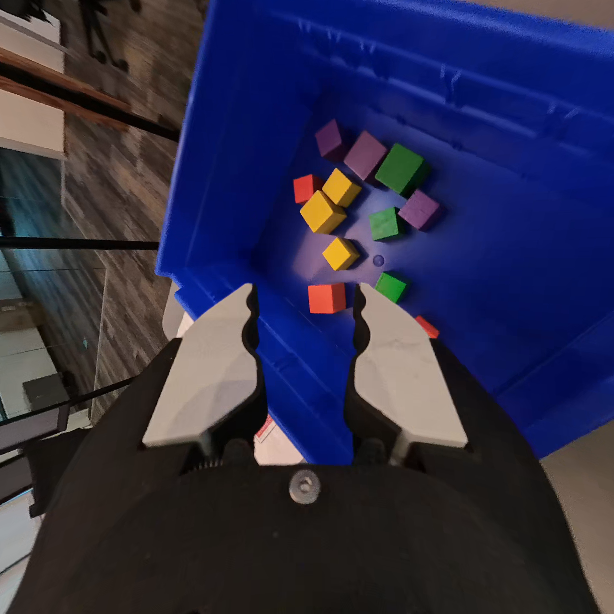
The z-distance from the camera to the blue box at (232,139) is 0.20 meters.
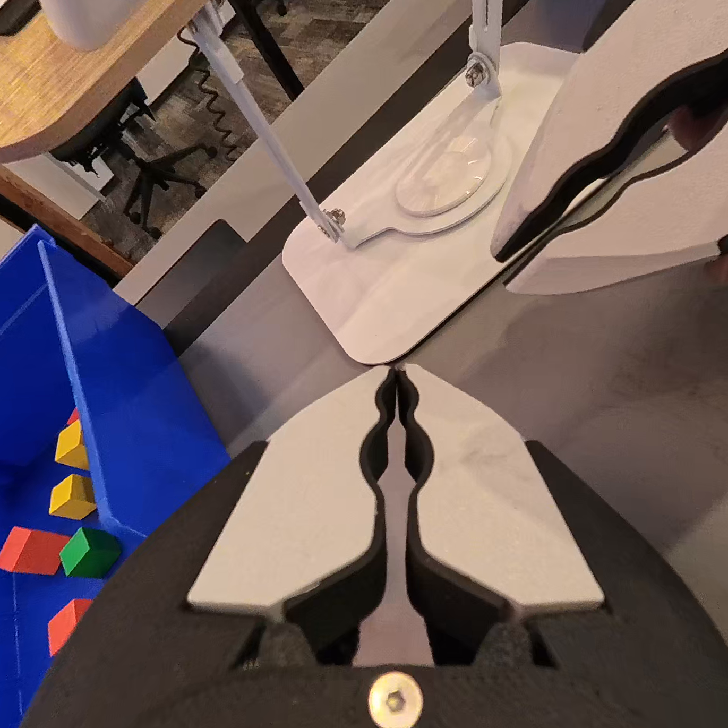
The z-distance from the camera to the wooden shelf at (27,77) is 0.14 meters.
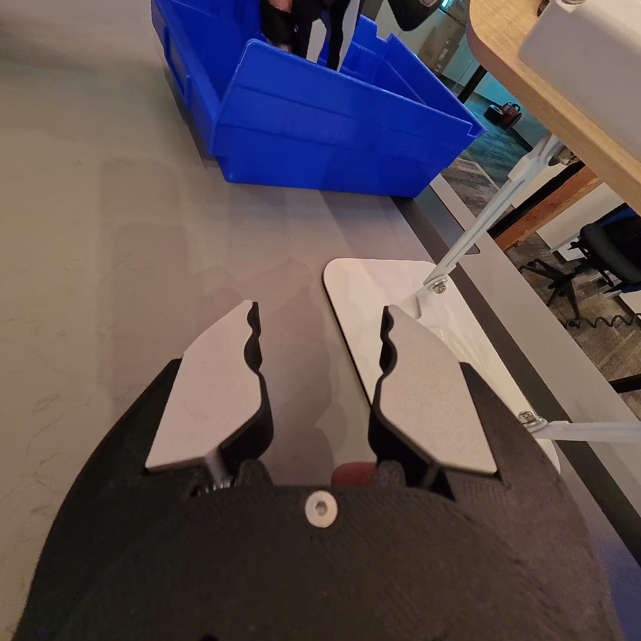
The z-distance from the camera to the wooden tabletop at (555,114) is 0.11 meters.
